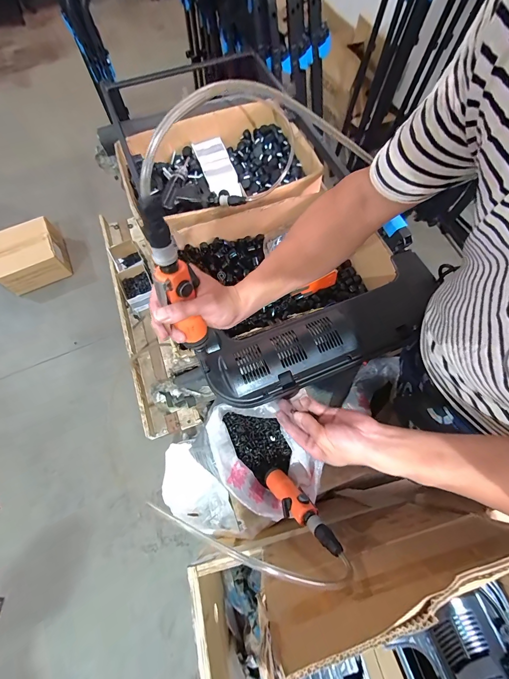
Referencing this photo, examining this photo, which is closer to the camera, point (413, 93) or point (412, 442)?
point (412, 442)

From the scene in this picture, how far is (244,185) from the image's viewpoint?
2.866ft

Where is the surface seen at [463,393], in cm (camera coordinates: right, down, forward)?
(28.9, 7.5, 41.4)

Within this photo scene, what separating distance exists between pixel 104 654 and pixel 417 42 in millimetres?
3179

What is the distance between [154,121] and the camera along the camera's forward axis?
90.9 cm

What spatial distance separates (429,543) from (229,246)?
705 mm

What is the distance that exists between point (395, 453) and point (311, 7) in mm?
1453

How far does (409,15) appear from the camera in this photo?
57.20 inches

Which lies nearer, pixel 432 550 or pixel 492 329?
pixel 492 329

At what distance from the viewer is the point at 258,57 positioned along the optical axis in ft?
3.454

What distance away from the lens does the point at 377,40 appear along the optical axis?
1548mm

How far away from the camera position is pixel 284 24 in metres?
1.009

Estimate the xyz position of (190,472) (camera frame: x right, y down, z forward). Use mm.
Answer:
(-209, 431, 970)

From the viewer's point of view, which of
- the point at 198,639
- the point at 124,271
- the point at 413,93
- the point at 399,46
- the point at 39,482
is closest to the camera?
the point at 198,639

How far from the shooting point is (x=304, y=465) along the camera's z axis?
1.909 ft

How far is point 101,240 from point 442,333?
2.059 meters

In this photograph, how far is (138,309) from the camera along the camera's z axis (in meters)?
0.974

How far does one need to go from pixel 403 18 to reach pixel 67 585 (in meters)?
2.991

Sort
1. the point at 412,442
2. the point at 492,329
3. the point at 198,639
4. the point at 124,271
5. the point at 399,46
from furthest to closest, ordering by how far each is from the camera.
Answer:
1. the point at 399,46
2. the point at 124,271
3. the point at 198,639
4. the point at 412,442
5. the point at 492,329

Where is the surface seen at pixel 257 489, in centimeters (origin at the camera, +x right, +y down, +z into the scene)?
(0.5, 29.2, 58.4)

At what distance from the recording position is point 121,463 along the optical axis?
1.310 m

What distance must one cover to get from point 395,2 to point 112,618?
2.973 meters

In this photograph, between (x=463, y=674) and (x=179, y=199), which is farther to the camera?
(x=179, y=199)
